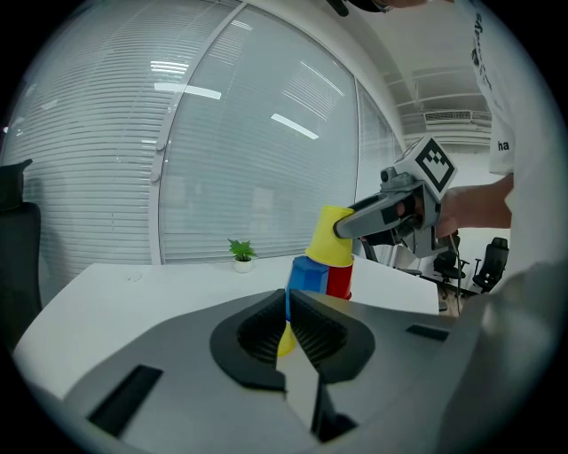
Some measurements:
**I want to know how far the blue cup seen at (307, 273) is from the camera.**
0.149 m

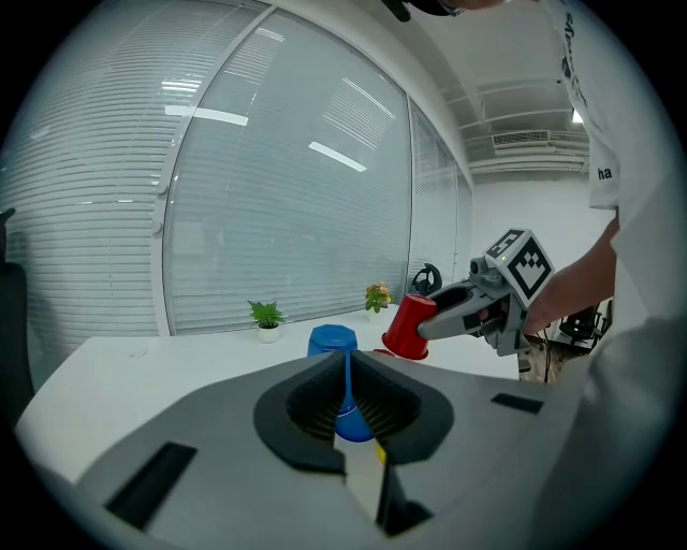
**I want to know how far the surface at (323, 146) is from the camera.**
0.518 m

